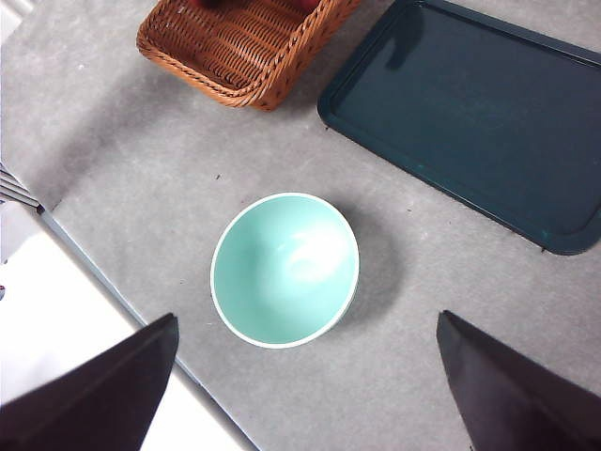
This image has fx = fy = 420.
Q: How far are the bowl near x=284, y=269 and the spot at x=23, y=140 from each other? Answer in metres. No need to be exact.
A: 0.42 m
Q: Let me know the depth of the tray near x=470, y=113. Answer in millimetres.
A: 365 mm
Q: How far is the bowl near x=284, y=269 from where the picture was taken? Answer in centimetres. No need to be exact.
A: 37 cm
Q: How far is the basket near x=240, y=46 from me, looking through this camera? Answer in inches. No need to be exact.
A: 19 in
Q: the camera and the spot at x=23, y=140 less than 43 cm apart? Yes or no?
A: no
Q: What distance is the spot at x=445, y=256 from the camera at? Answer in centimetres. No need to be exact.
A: 34 cm
